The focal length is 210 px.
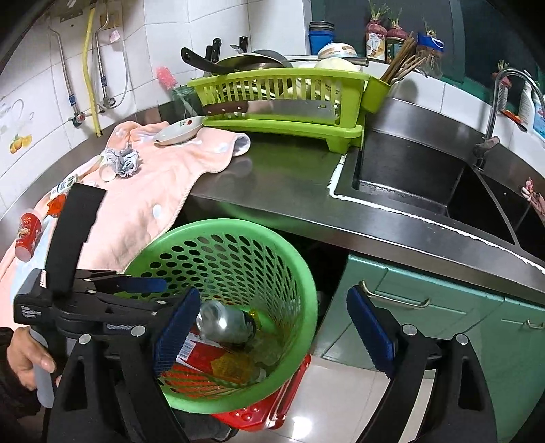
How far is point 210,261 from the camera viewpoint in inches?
14.12

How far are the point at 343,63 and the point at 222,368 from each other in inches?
23.28

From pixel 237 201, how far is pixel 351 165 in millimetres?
224

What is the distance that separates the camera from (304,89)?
33.3cm

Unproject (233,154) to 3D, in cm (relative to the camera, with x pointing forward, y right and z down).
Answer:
(40.8, -7.9, -15.9)

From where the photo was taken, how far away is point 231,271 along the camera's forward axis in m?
0.377

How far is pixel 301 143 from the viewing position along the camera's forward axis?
45.3 centimetres

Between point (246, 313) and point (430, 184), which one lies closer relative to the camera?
point (246, 313)

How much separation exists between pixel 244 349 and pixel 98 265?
0.292m

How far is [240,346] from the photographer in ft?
1.122

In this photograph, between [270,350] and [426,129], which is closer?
[270,350]

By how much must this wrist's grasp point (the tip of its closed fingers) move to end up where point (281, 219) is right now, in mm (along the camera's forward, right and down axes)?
(158, 12, -53)

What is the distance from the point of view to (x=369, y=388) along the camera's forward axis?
1.735ft

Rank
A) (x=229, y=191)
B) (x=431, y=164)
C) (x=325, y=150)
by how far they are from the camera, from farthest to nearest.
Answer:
(x=431, y=164) > (x=325, y=150) > (x=229, y=191)

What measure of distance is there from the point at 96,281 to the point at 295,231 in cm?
25.2

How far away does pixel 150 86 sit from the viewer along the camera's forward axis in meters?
0.536

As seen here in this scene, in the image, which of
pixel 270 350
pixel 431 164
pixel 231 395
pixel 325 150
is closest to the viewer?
pixel 231 395

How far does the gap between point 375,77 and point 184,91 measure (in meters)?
0.607

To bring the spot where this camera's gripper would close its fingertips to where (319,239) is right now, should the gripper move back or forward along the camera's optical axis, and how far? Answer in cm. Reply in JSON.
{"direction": "forward", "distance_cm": 15.1}

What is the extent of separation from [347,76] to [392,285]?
0.354 metres

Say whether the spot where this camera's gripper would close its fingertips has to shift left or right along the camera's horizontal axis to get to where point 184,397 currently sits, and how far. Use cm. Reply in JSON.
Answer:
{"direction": "left", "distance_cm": 9.0}

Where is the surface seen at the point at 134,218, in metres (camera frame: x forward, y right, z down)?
(0.294, -0.227, -0.023)

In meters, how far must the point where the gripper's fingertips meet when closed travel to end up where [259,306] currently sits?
0.329

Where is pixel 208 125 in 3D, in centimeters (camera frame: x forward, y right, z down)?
(46.4, -15.7, -26.7)

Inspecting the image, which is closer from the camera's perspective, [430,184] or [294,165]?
[294,165]

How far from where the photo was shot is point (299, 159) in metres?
0.394

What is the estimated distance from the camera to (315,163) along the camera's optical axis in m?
0.378
